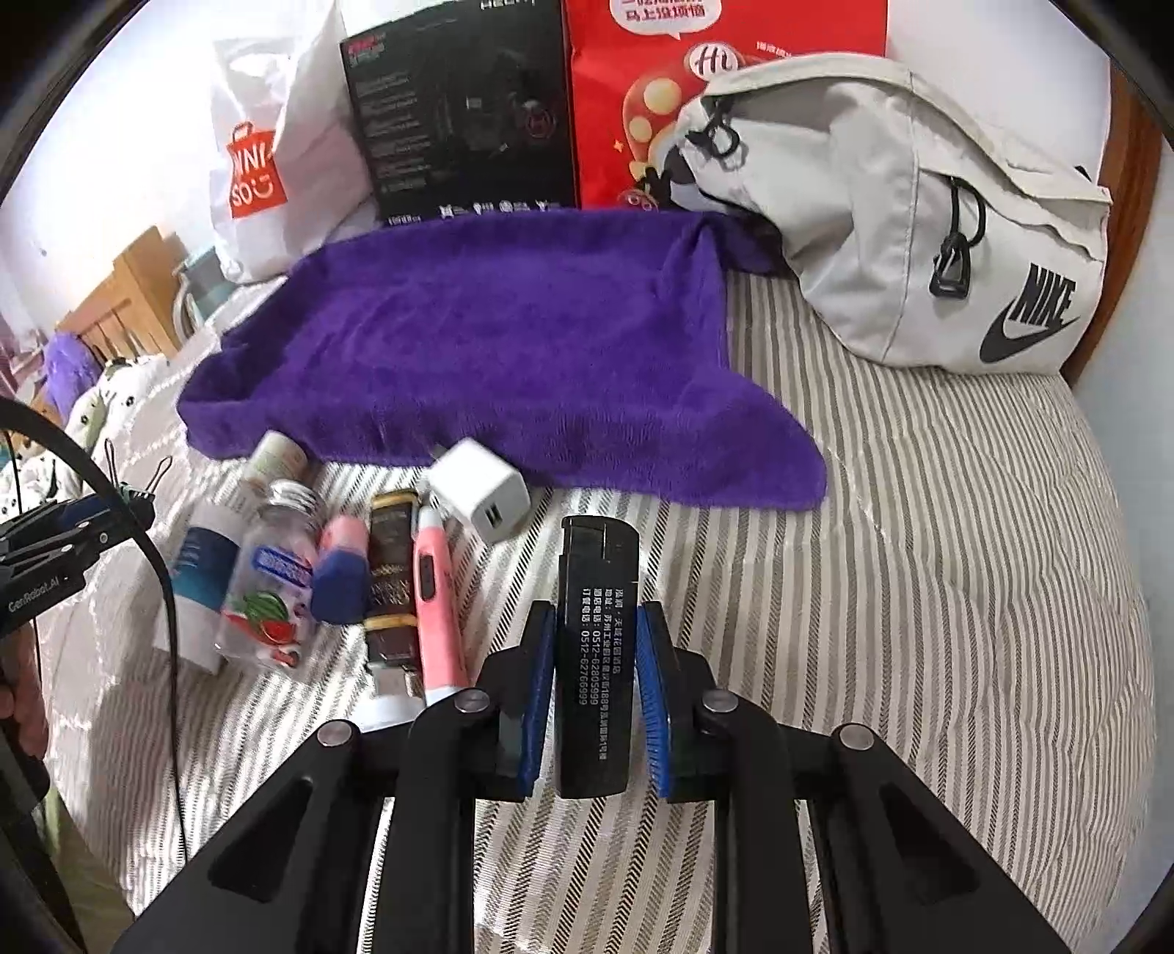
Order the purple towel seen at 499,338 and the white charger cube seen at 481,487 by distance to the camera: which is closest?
The white charger cube.
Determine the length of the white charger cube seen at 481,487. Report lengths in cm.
4.3 centimetres.
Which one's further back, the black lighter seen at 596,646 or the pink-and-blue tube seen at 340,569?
The pink-and-blue tube.
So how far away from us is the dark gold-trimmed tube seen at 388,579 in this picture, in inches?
6.1 inches.
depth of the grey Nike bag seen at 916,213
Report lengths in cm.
14.4 centimetres.
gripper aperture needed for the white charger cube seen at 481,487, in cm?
2.7 centimetres.
